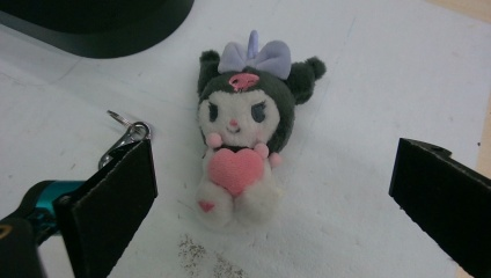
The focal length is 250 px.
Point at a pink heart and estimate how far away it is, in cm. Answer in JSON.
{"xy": [235, 168], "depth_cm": 13.2}
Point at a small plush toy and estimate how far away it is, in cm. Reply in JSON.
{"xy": [253, 86], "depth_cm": 15.2}
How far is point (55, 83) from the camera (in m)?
0.209
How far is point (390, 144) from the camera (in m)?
0.193
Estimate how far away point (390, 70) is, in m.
0.215
